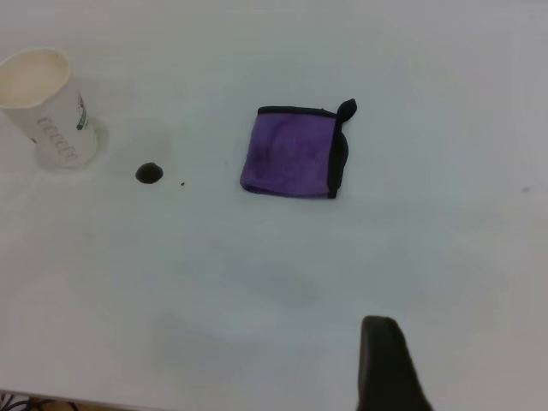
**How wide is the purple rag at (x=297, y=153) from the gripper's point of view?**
114 millimeters

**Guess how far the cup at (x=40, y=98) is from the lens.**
542 millimeters

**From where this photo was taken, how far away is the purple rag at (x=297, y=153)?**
593 millimeters

